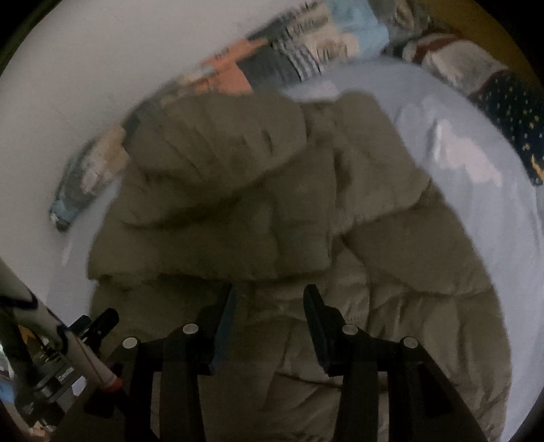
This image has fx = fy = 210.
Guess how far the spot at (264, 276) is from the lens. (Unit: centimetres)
Around 15.8 cm
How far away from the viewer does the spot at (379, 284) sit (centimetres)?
Around 13.4 cm
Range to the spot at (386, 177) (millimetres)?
Around 157 mm
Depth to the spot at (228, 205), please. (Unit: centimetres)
Around 18.2 cm
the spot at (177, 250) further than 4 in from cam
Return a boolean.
True
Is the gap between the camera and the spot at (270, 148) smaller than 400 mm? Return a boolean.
True
